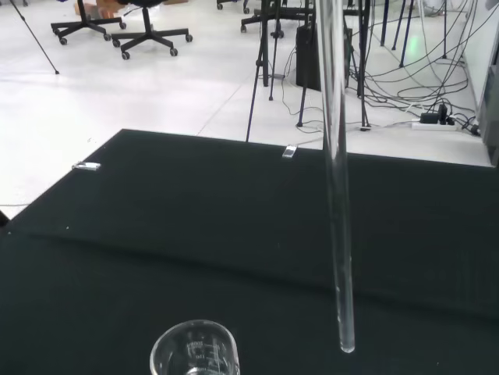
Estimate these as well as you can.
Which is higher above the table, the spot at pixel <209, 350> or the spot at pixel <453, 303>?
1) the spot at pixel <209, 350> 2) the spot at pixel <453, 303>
1
